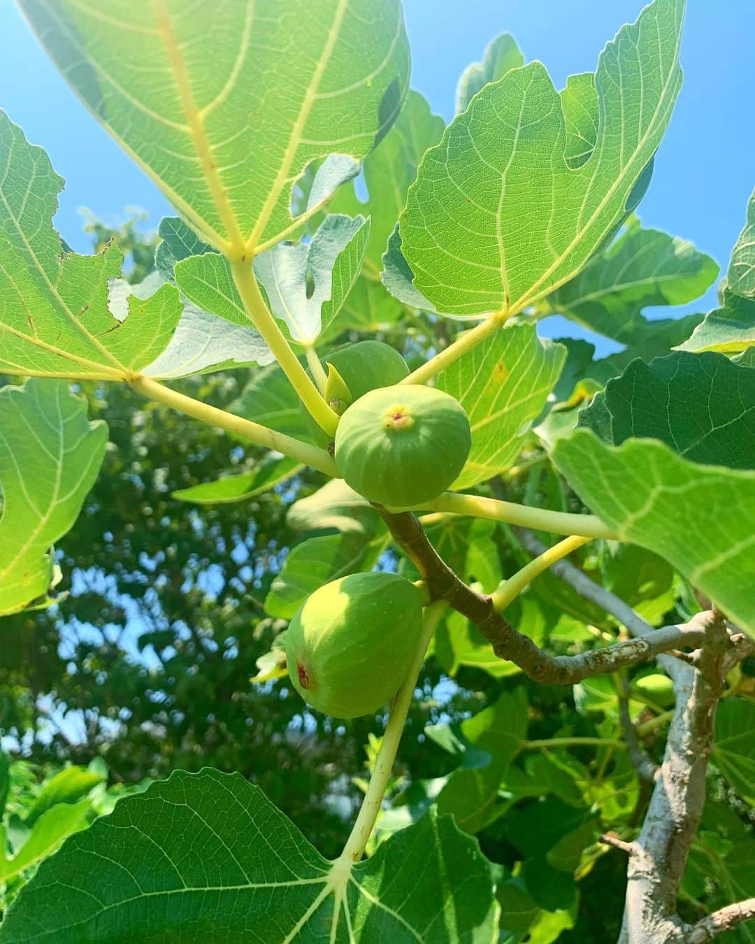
[request] Let's figure out how wide the unripe fig at (354,642) is.
A: 4.6 cm B: 2.4 cm
[reply] A
[request] Estimate the true distance between the cluster of figs at (387,474) and the tree branch at (509,633).
A: 13.3 cm B: 8.0 cm
[reply] B
[request] From end to end, how long is the thin stalk at (390,744)?
A: 16.8 cm B: 34.6 cm C: 8.2 cm
[reply] C
[request] What's the distance to the thin stalk at (390,744) from the camera position?
A: 33.5 cm B: 15.6 cm C: 49.0 cm D: 22.8 cm
[reply] A
